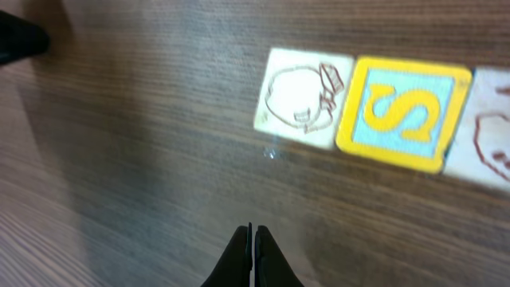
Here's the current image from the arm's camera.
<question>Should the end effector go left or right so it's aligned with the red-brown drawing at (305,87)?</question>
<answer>Right</answer>
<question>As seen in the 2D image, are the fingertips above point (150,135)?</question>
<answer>No</answer>
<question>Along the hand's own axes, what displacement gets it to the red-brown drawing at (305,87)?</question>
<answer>Right 1.8 cm, up 5.2 cm, forward 1.7 cm</answer>
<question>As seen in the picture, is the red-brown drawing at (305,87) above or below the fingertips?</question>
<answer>Above</answer>
